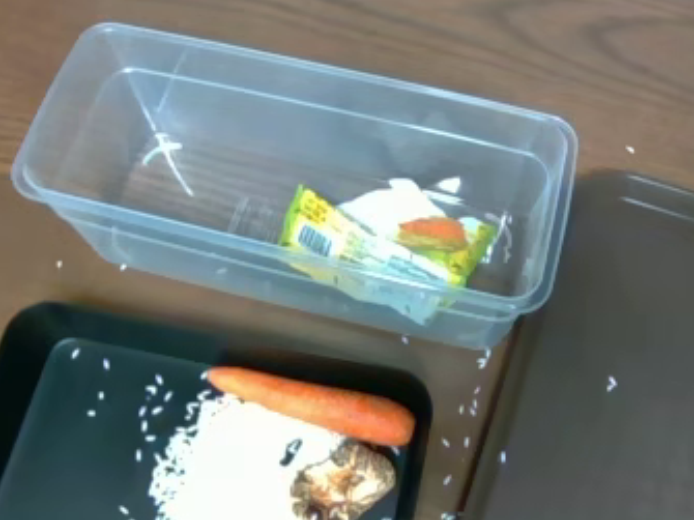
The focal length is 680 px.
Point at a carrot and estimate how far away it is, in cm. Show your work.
Position in the image: (361, 415)
Edge pixels: (208, 378), (413, 429)
Size in pixels = √((413 − 208)² + (429 − 378)²) = 211 px
Actual size ≈ 13.5 cm
Distance from the camera = focal length × actual size ÷ size in pixels = 680 × 13.5 ÷ 211 = 43.5 cm
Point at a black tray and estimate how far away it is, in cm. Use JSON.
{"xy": [42, 477], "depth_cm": 42.1}
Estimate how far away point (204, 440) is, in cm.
42.8
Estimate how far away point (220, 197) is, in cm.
49.1
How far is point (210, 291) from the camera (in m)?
0.47
